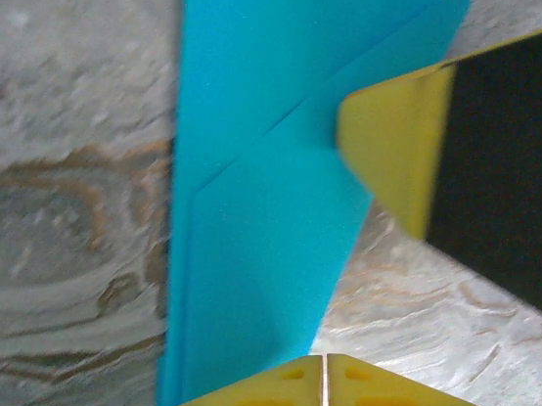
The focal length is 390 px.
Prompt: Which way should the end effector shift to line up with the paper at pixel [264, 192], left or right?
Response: left

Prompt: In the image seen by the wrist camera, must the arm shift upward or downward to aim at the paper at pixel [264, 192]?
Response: up

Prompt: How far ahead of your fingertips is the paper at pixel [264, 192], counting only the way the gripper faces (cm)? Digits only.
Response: 2

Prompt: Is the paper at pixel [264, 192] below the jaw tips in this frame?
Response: no

